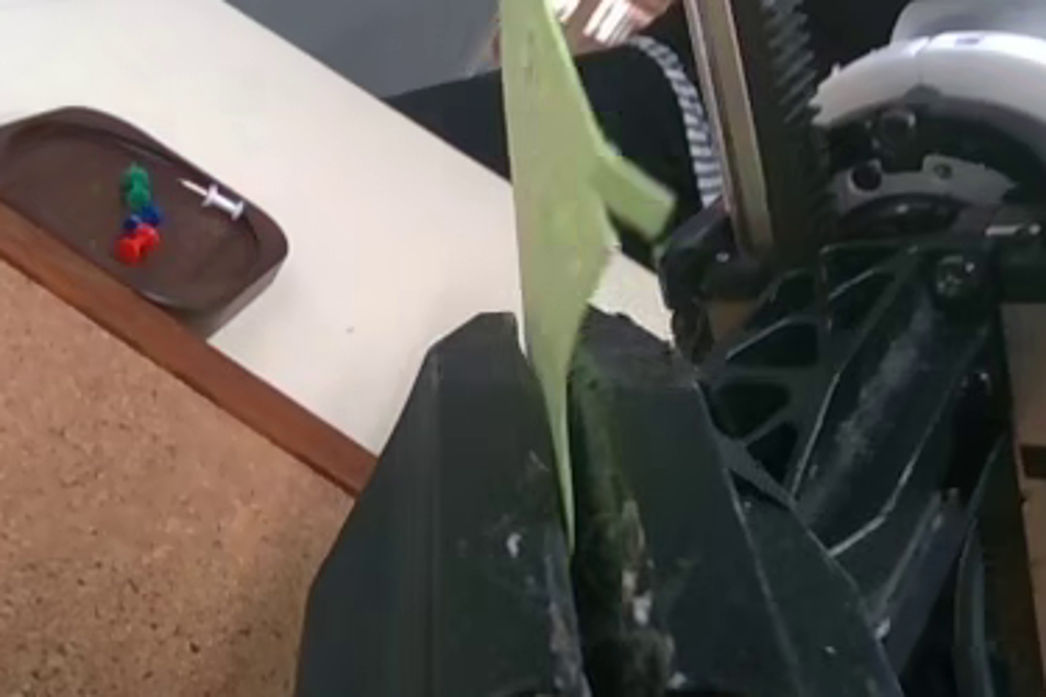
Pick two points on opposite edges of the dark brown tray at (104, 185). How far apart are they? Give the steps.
Real span ≈ 9.1 cm
Opposite edges: (11, 123), (261, 291)
Span in pixels = √((261 - 11)² + (291 - 123)²) = 301 px
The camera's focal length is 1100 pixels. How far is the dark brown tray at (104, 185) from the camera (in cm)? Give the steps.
Distance = focal length · real span / span in pixels = 1100 · 9.1 / 301 = 33.3 cm
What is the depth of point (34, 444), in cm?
22.7
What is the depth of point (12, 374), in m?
0.241
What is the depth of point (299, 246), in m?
0.404
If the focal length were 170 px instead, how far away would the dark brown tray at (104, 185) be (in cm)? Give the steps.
Distance = focal length · real span / span in pixels = 170 · 9.1 / 301 = 5.1 cm
